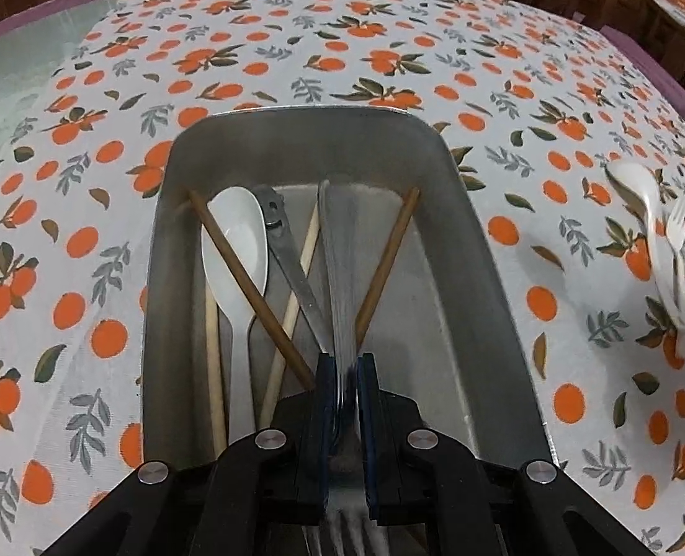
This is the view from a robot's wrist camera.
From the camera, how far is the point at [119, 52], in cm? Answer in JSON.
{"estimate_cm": 28.2}
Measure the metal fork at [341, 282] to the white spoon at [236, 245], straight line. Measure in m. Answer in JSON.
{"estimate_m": 0.051}
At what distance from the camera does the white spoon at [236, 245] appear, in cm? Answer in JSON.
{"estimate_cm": 16.8}
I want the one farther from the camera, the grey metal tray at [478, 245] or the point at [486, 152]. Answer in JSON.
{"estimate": "point at [486, 152]"}
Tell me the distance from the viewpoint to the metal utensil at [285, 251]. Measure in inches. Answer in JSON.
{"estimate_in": 7.1}
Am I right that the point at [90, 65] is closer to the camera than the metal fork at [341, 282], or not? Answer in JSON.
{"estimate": false}
